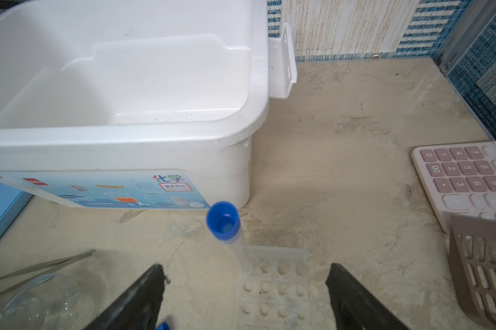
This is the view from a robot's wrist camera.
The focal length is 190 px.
If the camera swivels sideways, in which direction, left or right, does the white plastic bin near (123,93) get centred before it is lost? left
Where, right or left, would the white plastic bin near (123,93) be in a top-bottom flipped copy of the picture? left
